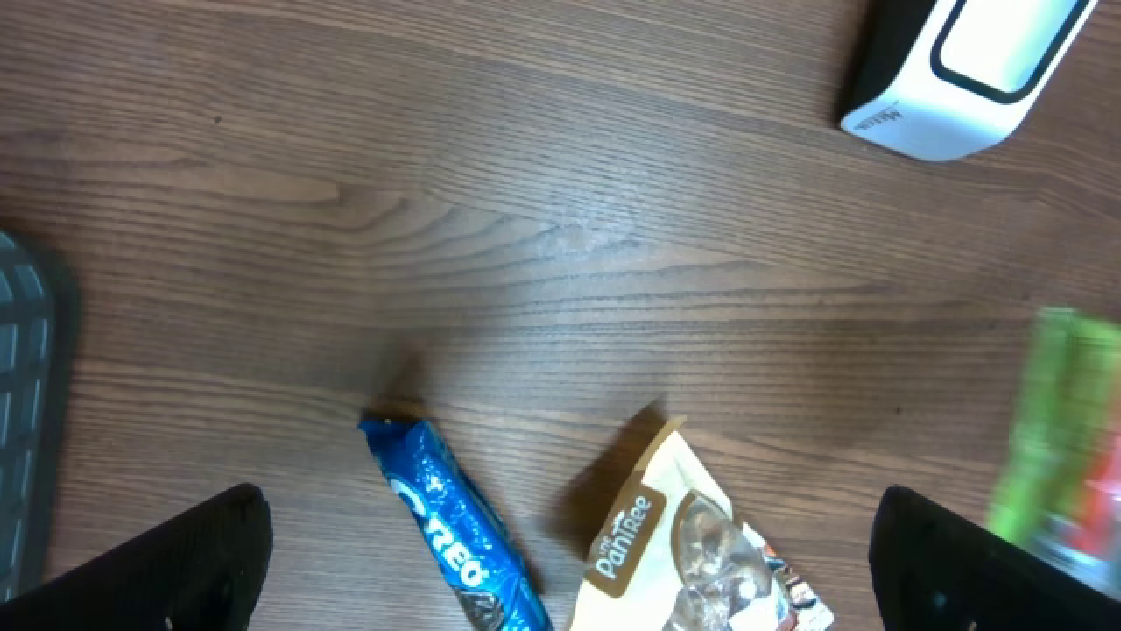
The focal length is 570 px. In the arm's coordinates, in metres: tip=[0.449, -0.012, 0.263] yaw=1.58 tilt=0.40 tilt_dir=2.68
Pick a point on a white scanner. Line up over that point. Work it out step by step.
White scanner: pixel (964, 55)
Where the gripper would land: (480, 327)
Error right in the picture ≈ 0.266 m
Error up in the picture ≈ 0.162 m
Picture right, in the arm's axes = (cos(yaw), sin(yaw)) = (cos(1.58), sin(1.58)) = (-0.009, 1.000)
Picture up, in the arm's axes = (-sin(yaw), cos(yaw)) = (-1.000, -0.009)
Move = error right * picture right + error up * picture up = 0.266 * (-0.009, 1.000) + 0.162 * (-1.000, -0.009) = (-0.164, 0.265) m
Target = tip + move = (0.449, -0.012) + (-0.164, 0.265) = (0.285, 0.253) m
Distance to move = sqrt((-0.164)^2 + 0.265^2) = 0.312 m
Lined up before moving (within 0.02 m)? 0.312 >= 0.02, so no
